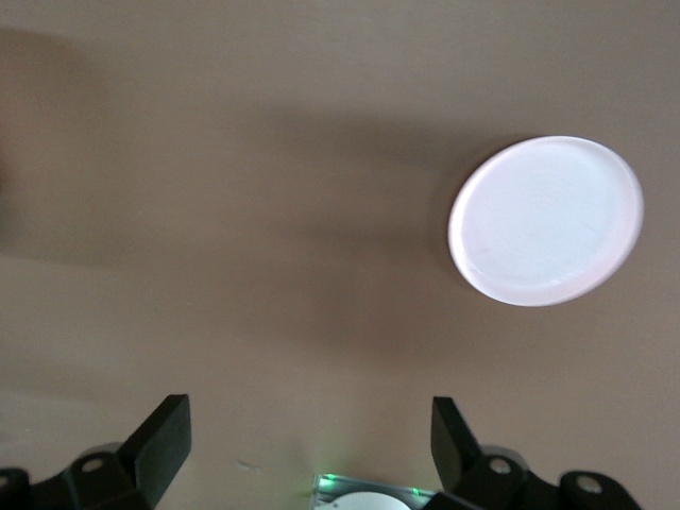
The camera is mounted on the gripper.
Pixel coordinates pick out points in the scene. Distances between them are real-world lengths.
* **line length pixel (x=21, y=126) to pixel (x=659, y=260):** 71.1 cm.
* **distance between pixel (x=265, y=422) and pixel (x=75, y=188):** 39.7 cm.
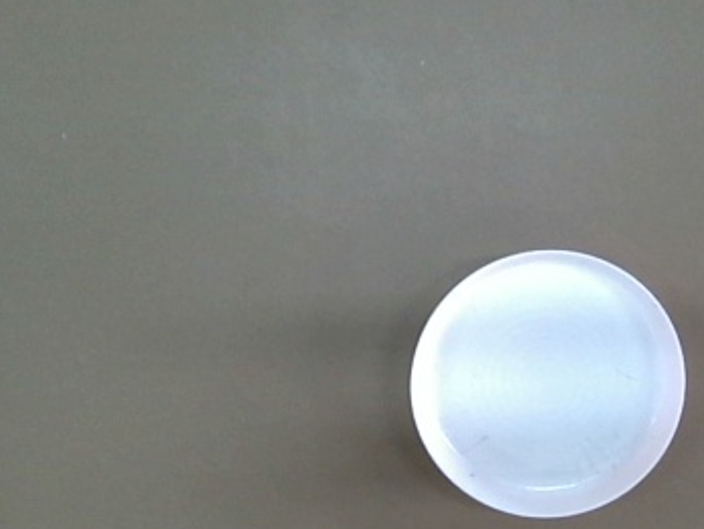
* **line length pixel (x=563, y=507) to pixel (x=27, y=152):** 43.4 cm.
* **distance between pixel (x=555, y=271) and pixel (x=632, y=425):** 12.2 cm.
